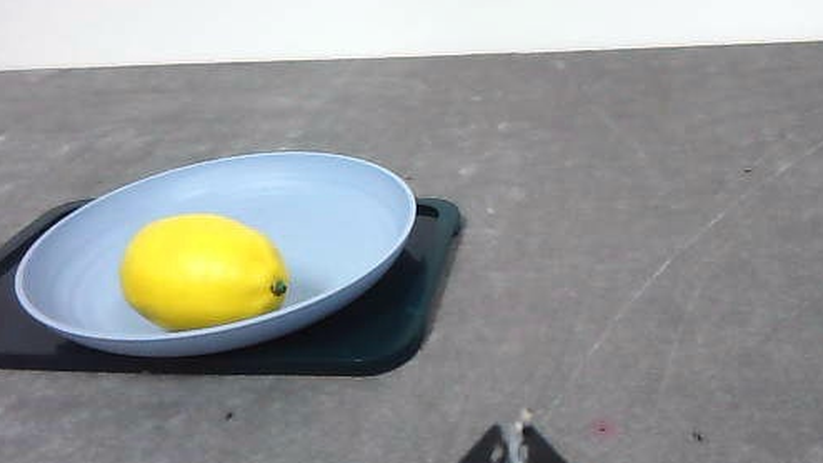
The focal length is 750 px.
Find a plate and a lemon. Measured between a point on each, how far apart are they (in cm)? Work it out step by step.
Plate: pixel (340, 219), depth ≈ 43.9 cm
Lemon: pixel (204, 270), depth ≈ 32.6 cm
Difference in the image plane ≈ 4.8 cm
Depth difference = 43.9 - 32.6 = 11.3 cm
Total distance = √(difference in the image plane² + depth difference²) = √(4.8² + 11.3²) = 12.3 cm
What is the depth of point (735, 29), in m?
0.725
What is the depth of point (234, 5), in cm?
74.8
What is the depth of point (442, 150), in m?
0.554
